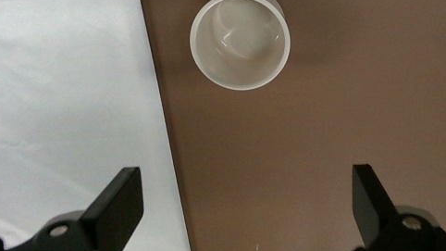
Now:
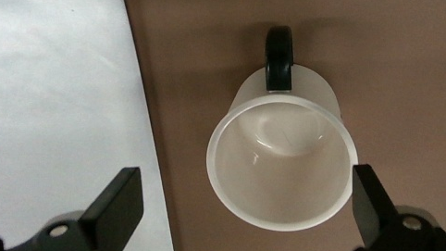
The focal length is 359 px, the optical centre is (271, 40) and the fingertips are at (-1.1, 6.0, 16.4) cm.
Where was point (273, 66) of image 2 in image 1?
out of view
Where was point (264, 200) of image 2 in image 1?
[228, 74]
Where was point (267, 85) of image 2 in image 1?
out of view
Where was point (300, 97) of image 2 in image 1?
out of view
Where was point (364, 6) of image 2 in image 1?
out of view
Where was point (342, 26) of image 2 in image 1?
out of view
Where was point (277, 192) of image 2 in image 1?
[237, 71]
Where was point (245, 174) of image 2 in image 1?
[215, 60]
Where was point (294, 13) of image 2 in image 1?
out of view
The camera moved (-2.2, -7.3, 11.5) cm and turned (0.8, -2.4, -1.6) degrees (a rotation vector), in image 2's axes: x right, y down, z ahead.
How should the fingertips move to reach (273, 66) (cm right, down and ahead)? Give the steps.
Same point in image 1: out of view, so can't triangulate
Depth: about 22.5 cm
Right of the camera = (x - centre x) * depth / focal length = (273 - 271) * 22.5 / 359 = 0.1 cm
Down from the camera = (y - centre y) * depth / focal length = (66 - 40) * 22.5 / 359 = 1.6 cm
From the fingertips = (right, down, depth) - fingertips = (0.1, 1.6, 22.5) - (-1.1, 6.0, 16.4) = (1.2, -4.4, 6.1) cm
Between the fingers? no
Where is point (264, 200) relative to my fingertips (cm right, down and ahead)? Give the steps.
Same point in image 1: (228, 74)
Lens distortion: small
Without the rotation = (228, 74) rotated by (-0.8, 2.4, 1.6) degrees = (242, 78)
Shift in y = 78 - 200 = -122 px
Pixels from centre = 78 - 40 = 38 px
Depth = (focal length * move down - pixels from centre * move ahead) / shift = (359 * (-7.3) - 38 * 11.5) / (-122) = (-2620.7 - 437) / (-122) = -3057.7 / (-122) = 25.1 cm
Right of the camera = (x - centre x) * depth / focal length = (264 - 271) * 25.1 / 359 = -0.5 cm
Down from the camera = (y - centre y) * depth / focal length = (200 - 40) * 25.1 / 359 = 11.2 cm
From the fingertips = (right, down, depth) - fingertips = (-0.5, 11.2, 25.1) - (-1.1, 6.0, 16.4) = (0.6, 5.2, 8.7) cm
Between the fingers? no
